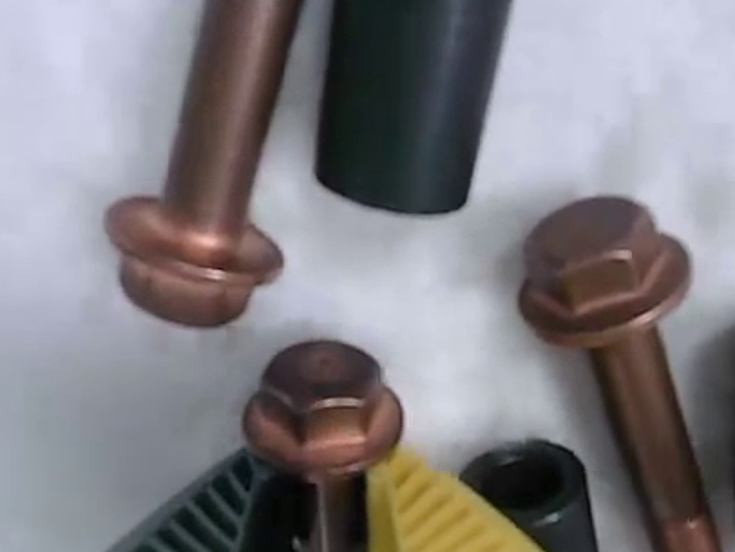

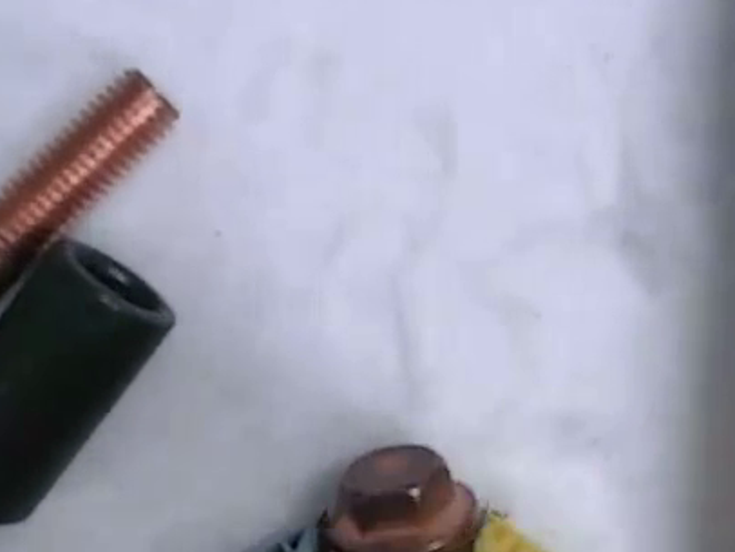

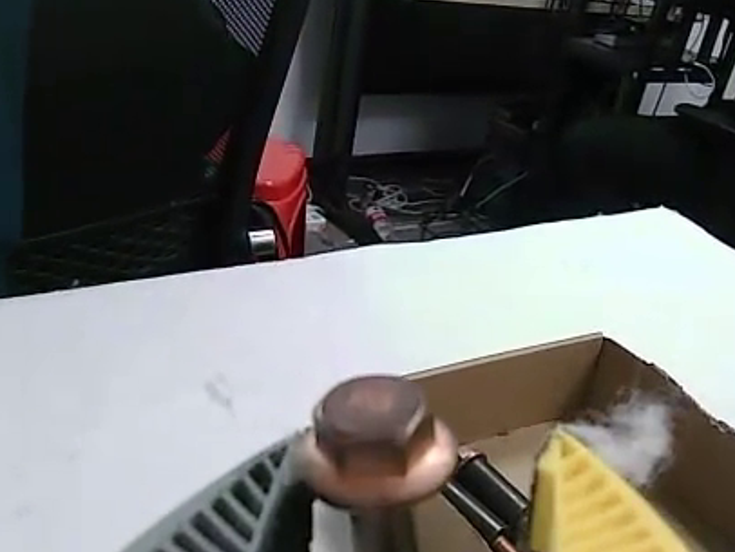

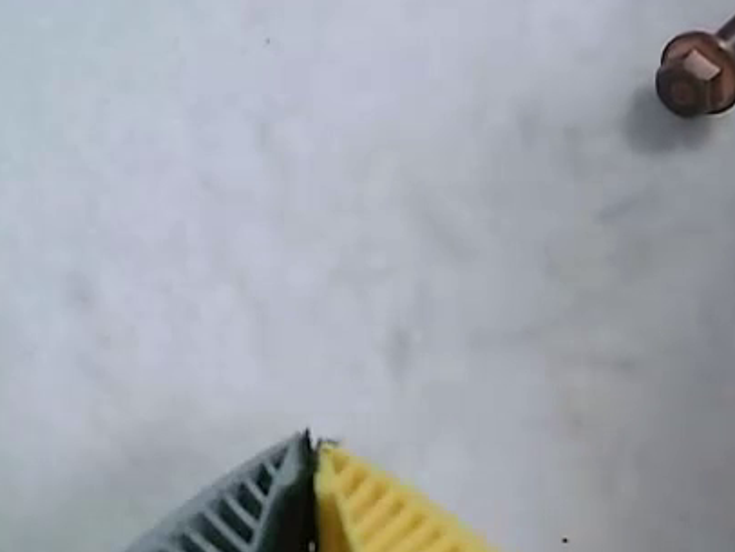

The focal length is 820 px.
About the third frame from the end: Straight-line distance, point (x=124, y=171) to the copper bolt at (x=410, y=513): 6.3 cm.
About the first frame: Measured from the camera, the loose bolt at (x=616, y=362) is 10.6 cm away.
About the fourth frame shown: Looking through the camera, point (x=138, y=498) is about 16.6 cm away.
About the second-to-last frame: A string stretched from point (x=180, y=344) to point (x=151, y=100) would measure 26.0 cm.
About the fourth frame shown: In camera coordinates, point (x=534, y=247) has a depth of 18.2 cm.
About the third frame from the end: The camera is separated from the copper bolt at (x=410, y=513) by 11.3 cm.
